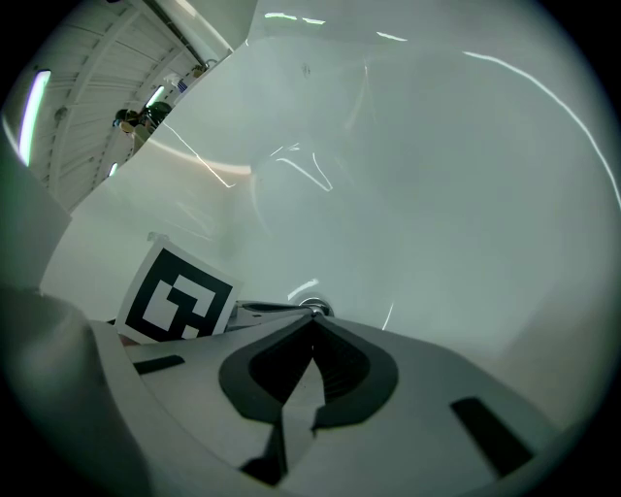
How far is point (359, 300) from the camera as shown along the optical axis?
180mm

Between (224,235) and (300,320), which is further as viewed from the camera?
(224,235)

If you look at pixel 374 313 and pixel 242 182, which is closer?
pixel 374 313

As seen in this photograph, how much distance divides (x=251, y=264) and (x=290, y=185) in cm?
22.2

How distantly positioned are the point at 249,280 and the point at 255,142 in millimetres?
592

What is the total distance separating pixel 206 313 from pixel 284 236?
9.33 inches

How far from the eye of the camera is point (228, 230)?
443mm

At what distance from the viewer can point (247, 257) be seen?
34.2cm

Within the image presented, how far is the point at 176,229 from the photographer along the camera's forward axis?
32.2 centimetres

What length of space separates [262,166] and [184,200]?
1.080 feet

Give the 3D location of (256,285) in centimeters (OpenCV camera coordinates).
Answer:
(-11.5, 8.2, 29.0)

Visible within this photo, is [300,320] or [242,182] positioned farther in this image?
[242,182]

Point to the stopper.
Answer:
(317,310)

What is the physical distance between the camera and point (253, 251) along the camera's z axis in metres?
0.34

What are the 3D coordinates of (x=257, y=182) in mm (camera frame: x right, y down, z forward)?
(-206, -243, 515)

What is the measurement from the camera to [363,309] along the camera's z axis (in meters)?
0.17

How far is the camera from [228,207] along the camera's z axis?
51.3 centimetres

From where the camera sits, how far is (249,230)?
0.39 metres
